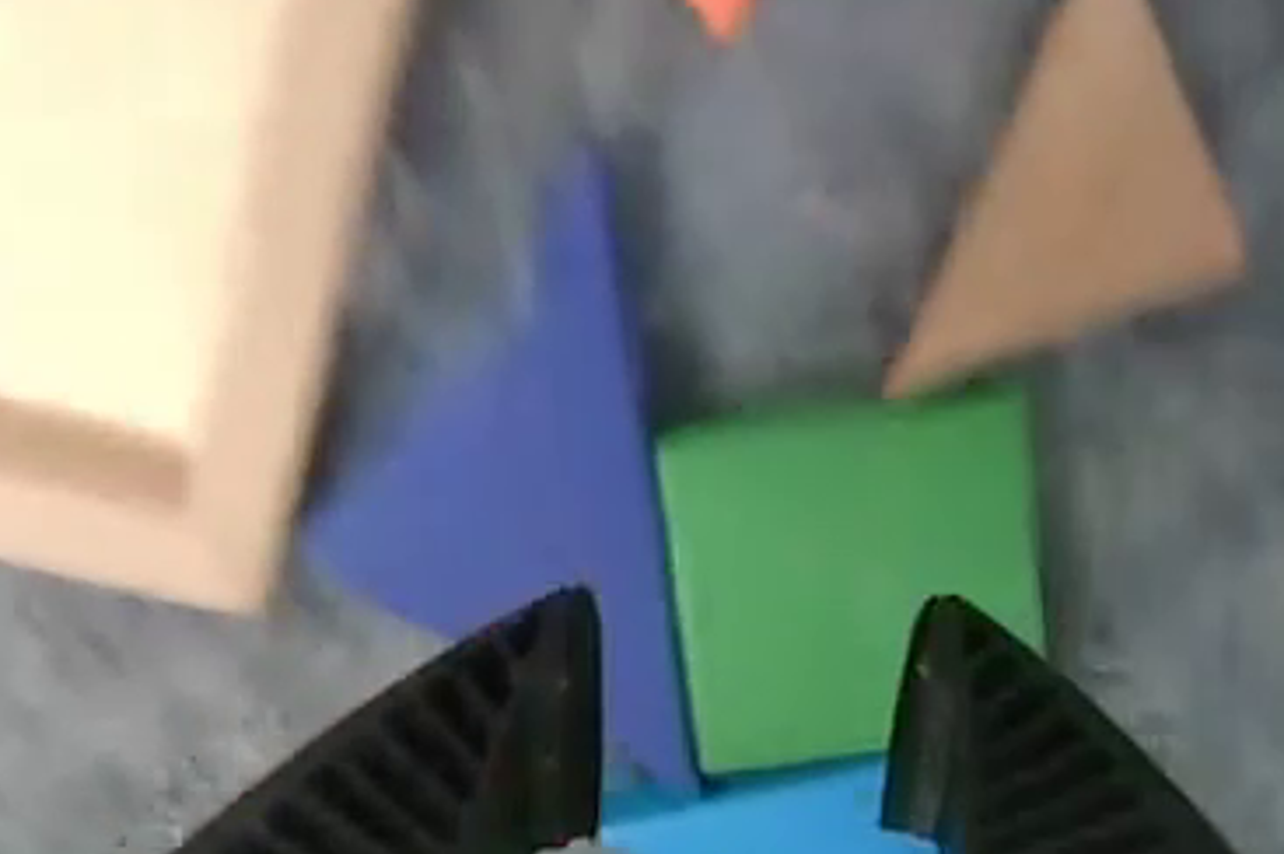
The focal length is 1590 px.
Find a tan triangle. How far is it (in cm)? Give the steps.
Pixel: (1079, 190)
Endpoints: (995, 151), (1243, 265)
Span in the image = sqrt((1243 - 995)^2 + (265 - 151)^2) = 273 px
Real span: about 2.5 cm
Depth = focal length * real span / span in the image = 1590 * 2.5 / 273 = 14.6 cm
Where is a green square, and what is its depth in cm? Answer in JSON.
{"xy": [851, 537], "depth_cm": 15.3}
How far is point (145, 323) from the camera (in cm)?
15.3
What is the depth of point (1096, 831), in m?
0.10
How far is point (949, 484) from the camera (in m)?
0.15
